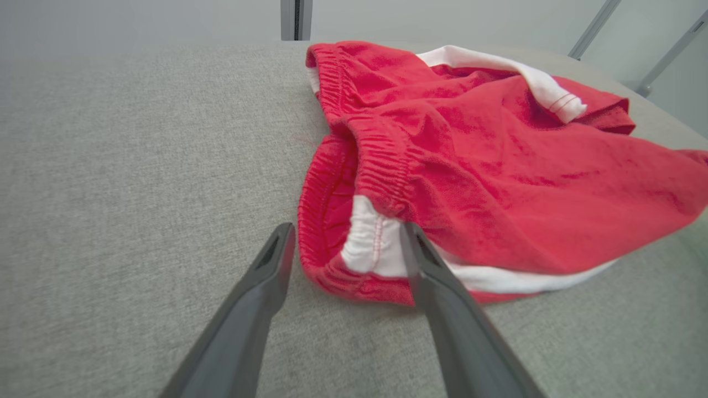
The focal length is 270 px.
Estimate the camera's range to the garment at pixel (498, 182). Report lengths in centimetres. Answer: 15.8
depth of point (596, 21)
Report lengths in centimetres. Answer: 87.7
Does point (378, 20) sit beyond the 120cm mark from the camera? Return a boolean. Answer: false
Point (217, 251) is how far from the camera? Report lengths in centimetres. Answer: 12.2
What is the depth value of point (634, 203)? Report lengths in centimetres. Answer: 17.0
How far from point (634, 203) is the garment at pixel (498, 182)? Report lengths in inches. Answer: 3.9
